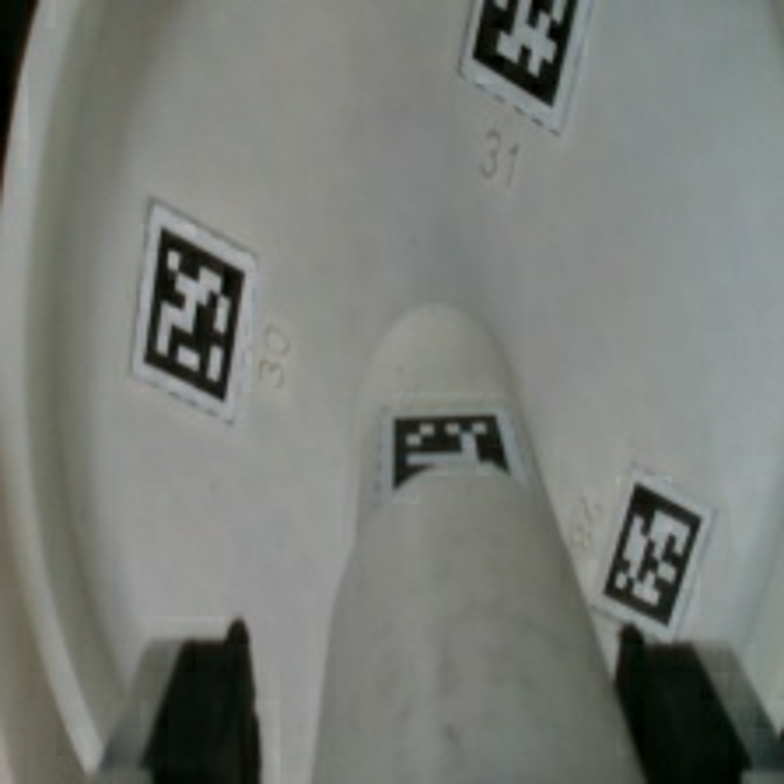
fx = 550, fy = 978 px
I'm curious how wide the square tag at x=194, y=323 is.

About 2.6 cm.

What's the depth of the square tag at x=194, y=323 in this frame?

Approximately 13.7 cm.

